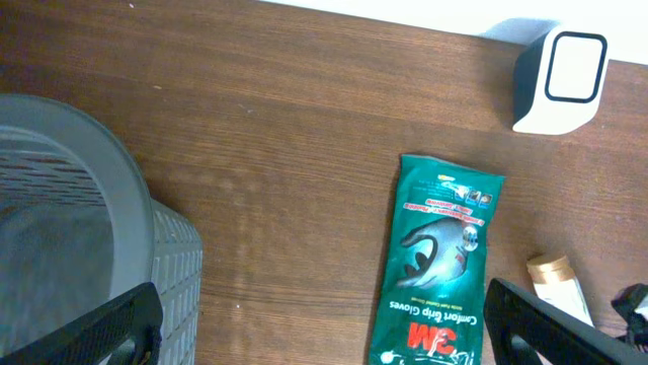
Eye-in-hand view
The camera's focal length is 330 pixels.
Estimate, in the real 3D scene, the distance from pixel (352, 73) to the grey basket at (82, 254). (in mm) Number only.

419

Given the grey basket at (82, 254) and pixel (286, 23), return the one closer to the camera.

grey basket at (82, 254)

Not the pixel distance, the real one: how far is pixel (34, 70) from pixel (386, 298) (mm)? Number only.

555

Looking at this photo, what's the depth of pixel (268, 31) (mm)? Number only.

472

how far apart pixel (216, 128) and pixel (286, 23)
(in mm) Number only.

184

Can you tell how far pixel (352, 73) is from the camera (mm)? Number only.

473

